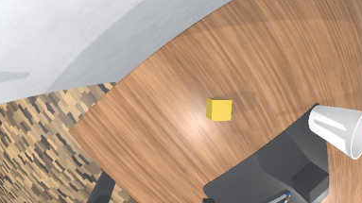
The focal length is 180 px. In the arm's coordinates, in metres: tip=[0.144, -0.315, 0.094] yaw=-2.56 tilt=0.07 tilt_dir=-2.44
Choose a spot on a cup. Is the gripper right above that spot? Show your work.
Cup: pixel (342, 127)
Where the gripper would land: (155, 145)
Gap right in the image ≈ 0.277 m
Gap up in the image ≈ 0.050 m
Image right, in the arm's axes = (cos(yaw), sin(yaw)) = (cos(-2.56), sin(-2.56)) = (-0.836, -0.549)
Image up, in the arm's axes = (-sin(yaw), cos(yaw)) = (0.549, -0.836)
Move = gap right · image right + gap up · image up = 0.277 · (-0.836, -0.549) + 0.050 · (0.549, -0.836) = (-0.204, -0.194) m
Goal = tip + move = (0.144, -0.315) + (-0.204, -0.194) = (-0.060, -0.509) m
Length of the move = √((-0.204)² + (-0.194)²) = 0.282 m
Lined up (within 0.02 m)? 0.282 ≥ 0.02, so no
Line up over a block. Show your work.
Block: pixel (218, 108)
Where the gripper would land: (155, 145)
Gap right in the image ≈ 0.081 m
Gap up in the image ≈ 0.059 m
Image right, in the arm's axes = (cos(yaw), sin(yaw)) = (cos(-2.56), sin(-2.56)) = (-0.836, -0.549)
Image up, in the arm's axes = (-sin(yaw), cos(yaw)) = (0.549, -0.836)
Move = gap right · image right + gap up · image up = 0.081 · (-0.836, -0.549) + 0.059 · (0.549, -0.836) = (-0.035, -0.094) m
Goal = tip + move = (0.144, -0.315) + (-0.035, -0.094) = (0.109, -0.409) m
Length of the move = √((-0.035)² + (-0.094)²) = 0.100 m
Lined up to begin with (within 0.02 m)? 0.100 ≥ 0.02, so no
